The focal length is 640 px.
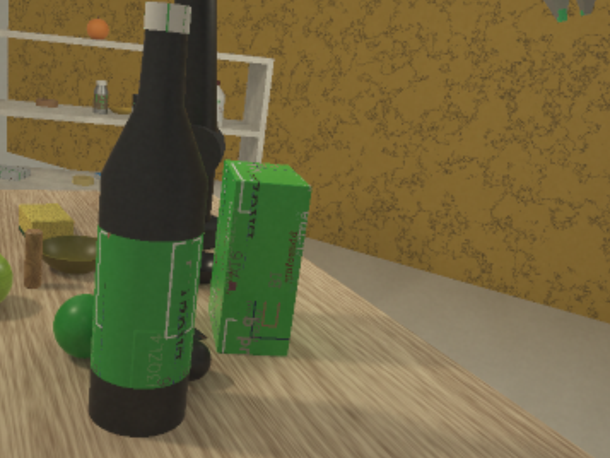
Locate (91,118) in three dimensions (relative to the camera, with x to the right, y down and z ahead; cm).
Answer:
(-62.7, -32.5, 180.6)

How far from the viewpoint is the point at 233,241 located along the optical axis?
1.870 ft

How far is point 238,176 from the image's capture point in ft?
1.88

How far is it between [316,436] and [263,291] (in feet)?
0.48

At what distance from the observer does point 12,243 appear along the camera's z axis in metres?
0.80

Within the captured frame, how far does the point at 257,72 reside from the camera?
204.1cm

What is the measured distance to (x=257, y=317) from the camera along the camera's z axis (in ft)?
1.96

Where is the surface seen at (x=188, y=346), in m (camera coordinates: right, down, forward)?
(-0.086, 0.086, 0.461)

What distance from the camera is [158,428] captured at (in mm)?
455

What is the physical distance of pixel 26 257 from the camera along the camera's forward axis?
66.1 cm

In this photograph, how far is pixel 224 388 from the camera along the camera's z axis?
538mm

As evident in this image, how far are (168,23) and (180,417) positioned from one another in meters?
0.28

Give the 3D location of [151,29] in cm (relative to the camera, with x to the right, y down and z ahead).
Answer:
(-9.9, -12.9, 40.1)

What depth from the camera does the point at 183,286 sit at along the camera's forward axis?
1.428 ft
